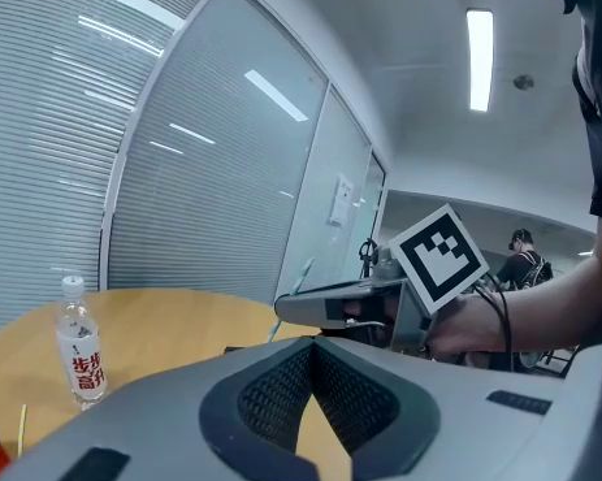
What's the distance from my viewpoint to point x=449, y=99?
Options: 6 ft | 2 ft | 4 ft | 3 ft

6 ft

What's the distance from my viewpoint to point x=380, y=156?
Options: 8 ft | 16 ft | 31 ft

8 ft

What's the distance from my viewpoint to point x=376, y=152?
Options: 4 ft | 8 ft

8 ft

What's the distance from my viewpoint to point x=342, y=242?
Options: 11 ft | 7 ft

7 ft

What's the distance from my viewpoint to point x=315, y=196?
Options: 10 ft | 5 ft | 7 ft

5 ft

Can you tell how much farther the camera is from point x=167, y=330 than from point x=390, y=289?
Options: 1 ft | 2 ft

1 ft

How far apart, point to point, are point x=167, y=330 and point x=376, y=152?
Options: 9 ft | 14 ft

9 ft

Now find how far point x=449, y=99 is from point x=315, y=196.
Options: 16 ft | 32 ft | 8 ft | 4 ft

8 ft

